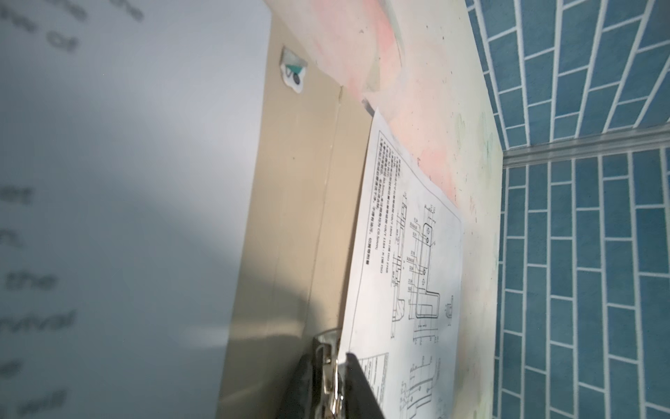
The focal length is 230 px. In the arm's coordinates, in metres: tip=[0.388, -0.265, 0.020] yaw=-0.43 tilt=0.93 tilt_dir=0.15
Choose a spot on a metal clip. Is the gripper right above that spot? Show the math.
Metal clip: at (328, 362)
Going straight down, the gripper lands at: (324, 362)
Offset right in the picture ≈ 0.002 m
Offset up in the picture ≈ 0.000 m
Picture right, in the arm's axes = (cos(yaw), sin(yaw)) = (cos(-0.43), sin(-0.43)) = (0.909, -0.417)
Picture up, in the arm's axes = (-sin(yaw), cos(yaw)) = (0.417, 0.909)
Move = offset right × picture right + offset up × picture up = 0.002 × (0.909, -0.417) + 0.000 × (0.417, 0.909) = (0.002, -0.001) m
Goal = tip + move = (0.388, -0.265) + (0.002, -0.001) = (0.390, -0.266) m
Length of the move = √(0.002² + (-0.001)²) = 0.002 m
Lined up (within 0.02 m)? 0.002 < 0.02, so yes
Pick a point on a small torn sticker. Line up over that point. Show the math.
Small torn sticker: at (293, 74)
Going straight down, the gripper lands at: (324, 362)
Offset right in the picture ≈ -0.009 m
Offset up in the picture ≈ 0.106 m
Picture right, in the arm's axes = (cos(yaw), sin(yaw)) = (cos(-0.43), sin(-0.43)) = (0.909, -0.417)
Picture up, in the arm's axes = (-sin(yaw), cos(yaw)) = (0.417, 0.909)
Move = offset right × picture right + offset up × picture up = -0.009 × (0.909, -0.417) + 0.106 × (0.417, 0.909) = (0.036, 0.100) m
Goal = tip + move = (0.388, -0.265) + (0.036, 0.100) = (0.424, -0.165) m
Length of the move = √(0.036² + 0.100²) = 0.106 m
Lined up already (within 0.02 m)? 0.106 ≥ 0.02, so no
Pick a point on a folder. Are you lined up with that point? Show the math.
Folder: at (300, 217)
Going straight down, the gripper lands at: (324, 362)
Offset right in the picture ≈ -0.006 m
Offset up in the picture ≈ 0.054 m
Picture right, in the arm's axes = (cos(yaw), sin(yaw)) = (cos(-0.43), sin(-0.43)) = (0.909, -0.417)
Picture up, in the arm's axes = (-sin(yaw), cos(yaw)) = (0.417, 0.909)
Move = offset right × picture right + offset up × picture up = -0.006 × (0.909, -0.417) + 0.054 × (0.417, 0.909) = (0.017, 0.052) m
Goal = tip + move = (0.388, -0.265) + (0.017, 0.052) = (0.405, -0.213) m
Length of the move = √(0.017² + 0.052²) = 0.055 m
Lined up (within 0.02 m)? 0.055 ≥ 0.02, so no
